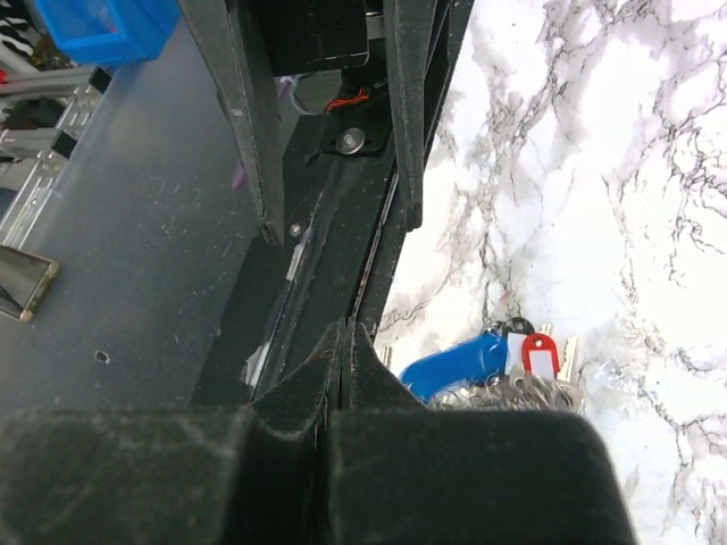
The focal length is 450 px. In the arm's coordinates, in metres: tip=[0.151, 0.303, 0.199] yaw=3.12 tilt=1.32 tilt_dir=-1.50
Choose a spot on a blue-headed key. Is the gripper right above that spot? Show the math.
Blue-headed key: pixel (478, 358)
Where the gripper would land: (453, 408)
Error right in the image: about 0.022 m
Error up in the image: about 0.028 m
Image right, in the arm's axes = (cos(yaw), sin(yaw)) = (cos(3.12), sin(3.12)) = (-1.000, 0.022)
Image up, in the arm's axes = (-sin(yaw), cos(yaw)) = (-0.022, -1.000)
Move = error right * image right + error up * image up = 0.022 * (-1.000, 0.022) + 0.028 * (-0.022, -1.000) = (-0.023, -0.028) m
Target = tip + move = (0.151, 0.303) + (-0.023, -0.028) = (0.128, 0.275) m
Distance to move = sqrt((-0.023)^2 + (-0.028)^2) = 0.036 m
Lined up (within 0.02 m)? 0.036 >= 0.02, so no
